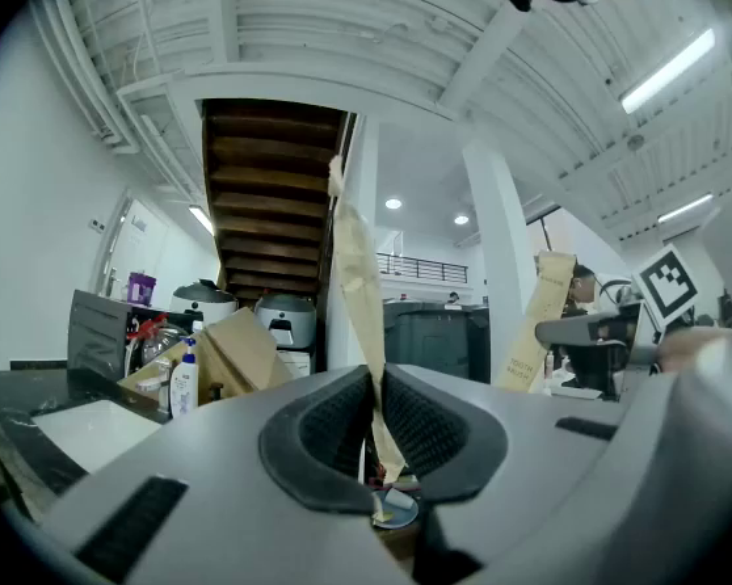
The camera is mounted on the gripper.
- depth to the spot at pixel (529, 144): 130.9 centimeters
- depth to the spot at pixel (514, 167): 140.3 centimeters
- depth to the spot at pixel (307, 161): 147.2 centimeters
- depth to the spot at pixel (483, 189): 112.7 centimeters
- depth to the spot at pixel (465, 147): 127.4 centimeters
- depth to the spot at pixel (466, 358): 107.1 centimeters
